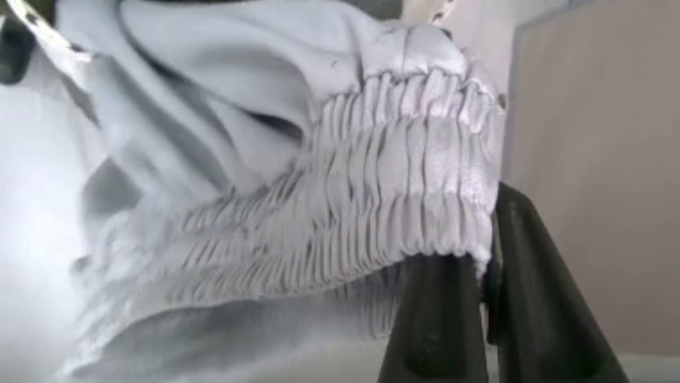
<question>Please tell me the depth of point <22, 339> as seen from the camera. Report lengths in inches. Roughly is fine. Number only.</question>
<answer>32</answer>
<question>Which is the more distant of point <519, 52> and point <645, 65>?</question>
<answer>point <519, 52></answer>
<question>Which has the lower depth value, point <641, 351> or point <550, 147>?</question>
<answer>point <641, 351></answer>
<question>camera to point <537, 20> distance pls
Report lengths in inches. Roughly is fine. Number only.</question>
<answer>53</answer>
<question>Need depth of point <553, 119> from the camera. Report lengths in inches. Roughly is fine. Number only.</question>
<answer>47</answer>
<question>how far away is point <645, 65> from point <553, 119>
Report lengths in inches. Roughly is fine. Number only.</question>
<answer>9</answer>
